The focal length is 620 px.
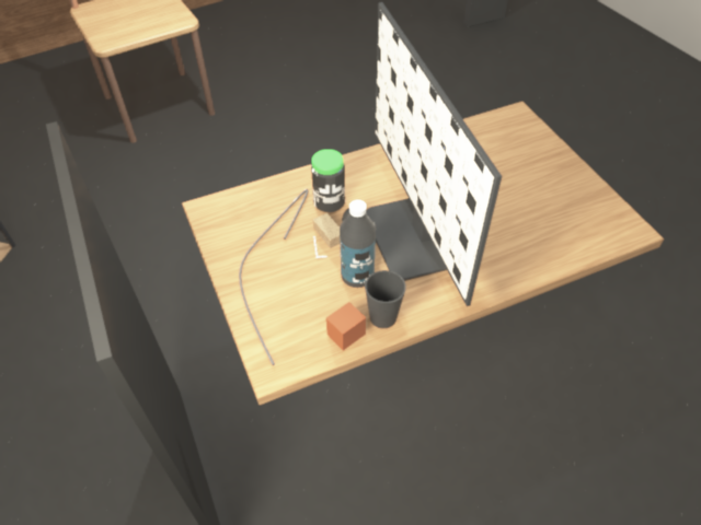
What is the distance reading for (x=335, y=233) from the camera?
1339 mm

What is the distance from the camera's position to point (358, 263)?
1219 millimetres

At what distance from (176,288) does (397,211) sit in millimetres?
1166

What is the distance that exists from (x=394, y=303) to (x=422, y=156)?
283mm

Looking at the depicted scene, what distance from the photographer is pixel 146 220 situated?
2.50 m

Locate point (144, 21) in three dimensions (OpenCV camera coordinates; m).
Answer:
(-0.857, -1.002, 2.591)

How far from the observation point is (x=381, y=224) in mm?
1380

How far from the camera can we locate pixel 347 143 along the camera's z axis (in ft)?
9.16

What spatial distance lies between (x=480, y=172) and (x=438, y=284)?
1.264 feet

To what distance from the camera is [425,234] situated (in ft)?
4.37

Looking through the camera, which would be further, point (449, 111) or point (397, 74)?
point (397, 74)

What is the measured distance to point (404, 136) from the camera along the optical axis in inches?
49.26

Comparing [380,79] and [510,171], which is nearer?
[380,79]

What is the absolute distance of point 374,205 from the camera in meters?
1.43

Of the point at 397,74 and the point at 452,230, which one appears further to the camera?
the point at 397,74

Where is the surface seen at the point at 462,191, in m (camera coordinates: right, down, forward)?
(0.185, -0.117, 1.031)

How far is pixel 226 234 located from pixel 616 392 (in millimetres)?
1376
